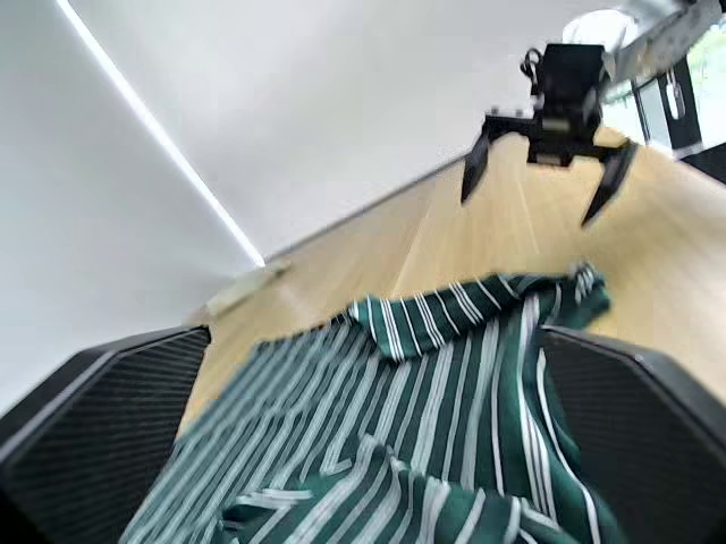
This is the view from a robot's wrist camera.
Camera-wise, point [98, 117] or point [537, 460], which is closer?
=> point [537, 460]
So how far away from us is the shirt at [432, 373] in this picture? A rough figure will do. Write numbers in words. It may not be in the frame, in which case answer "none".
=> twenty-seven centimetres
